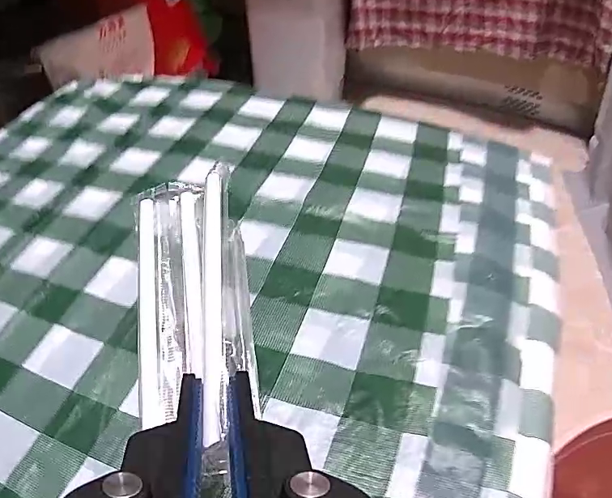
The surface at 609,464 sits 10.4 inches from the camera.
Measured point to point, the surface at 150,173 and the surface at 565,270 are 27.6 inches apart.
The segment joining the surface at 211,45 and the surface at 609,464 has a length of 40.4 inches.
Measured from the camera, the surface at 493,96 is 46.1 inches away.
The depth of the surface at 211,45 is 39.7 inches.
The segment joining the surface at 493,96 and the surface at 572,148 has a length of 9.5 inches.
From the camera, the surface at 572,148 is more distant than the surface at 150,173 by 29.3 inches.
